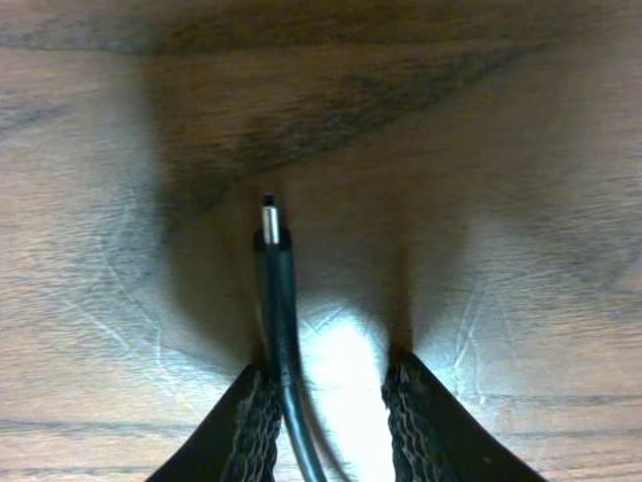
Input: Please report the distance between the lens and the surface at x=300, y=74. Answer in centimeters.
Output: 6.9 cm.
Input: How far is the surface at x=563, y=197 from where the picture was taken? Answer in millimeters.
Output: 78 mm.
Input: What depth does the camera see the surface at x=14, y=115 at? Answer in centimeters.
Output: 7.1 cm.
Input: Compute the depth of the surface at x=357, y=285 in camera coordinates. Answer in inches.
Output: 3.4 in.
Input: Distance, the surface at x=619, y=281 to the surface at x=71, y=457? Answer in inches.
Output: 5.2 in.
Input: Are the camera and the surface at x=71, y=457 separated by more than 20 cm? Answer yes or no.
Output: No.
